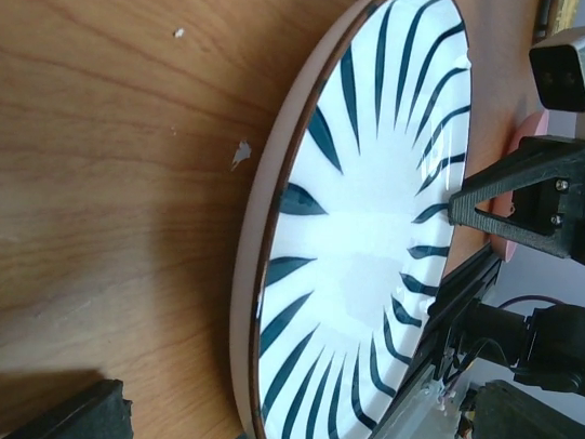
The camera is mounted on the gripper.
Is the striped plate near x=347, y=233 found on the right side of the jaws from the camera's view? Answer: yep
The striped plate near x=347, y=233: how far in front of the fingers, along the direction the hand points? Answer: About 8.2 cm, forward only.
